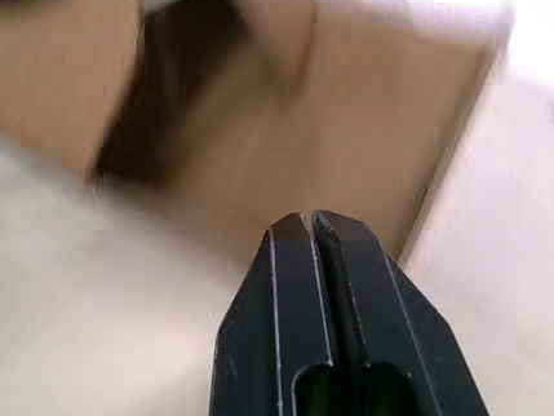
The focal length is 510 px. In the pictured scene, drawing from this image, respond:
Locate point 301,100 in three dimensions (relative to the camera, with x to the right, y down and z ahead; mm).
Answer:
(7, -33, 157)

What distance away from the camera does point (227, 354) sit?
0.064m

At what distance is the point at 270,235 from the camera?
0.266ft

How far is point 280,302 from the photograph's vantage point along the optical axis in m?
0.067

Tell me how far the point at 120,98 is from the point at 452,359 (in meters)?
0.102

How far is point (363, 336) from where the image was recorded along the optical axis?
0.207 ft

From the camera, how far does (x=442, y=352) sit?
0.209 feet

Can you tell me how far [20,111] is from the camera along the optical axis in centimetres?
14.9

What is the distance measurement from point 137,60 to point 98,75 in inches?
0.48

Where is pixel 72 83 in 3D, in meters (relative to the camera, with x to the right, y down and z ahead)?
(-0.056, -0.034, 0.138)

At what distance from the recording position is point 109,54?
132mm

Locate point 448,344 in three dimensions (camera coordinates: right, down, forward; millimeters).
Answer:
(22, 17, 65)

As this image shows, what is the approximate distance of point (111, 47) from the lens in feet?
0.433

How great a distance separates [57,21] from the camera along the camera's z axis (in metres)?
0.144

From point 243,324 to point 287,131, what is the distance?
99mm

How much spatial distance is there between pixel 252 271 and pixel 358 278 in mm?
16
